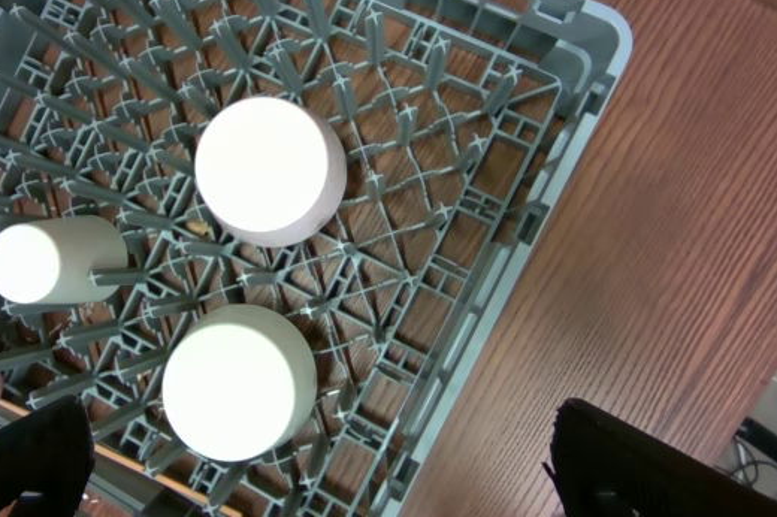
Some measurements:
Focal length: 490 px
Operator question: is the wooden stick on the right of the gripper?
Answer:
No.
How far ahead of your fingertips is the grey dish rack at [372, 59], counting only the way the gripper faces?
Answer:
14.2 inches.
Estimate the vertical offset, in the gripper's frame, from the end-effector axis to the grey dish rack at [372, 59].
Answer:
1.8 inches up.
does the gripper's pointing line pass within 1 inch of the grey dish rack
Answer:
No.
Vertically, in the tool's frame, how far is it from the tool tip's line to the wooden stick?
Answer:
10.5 inches down.
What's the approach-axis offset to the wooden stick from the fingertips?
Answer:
9.1 inches.
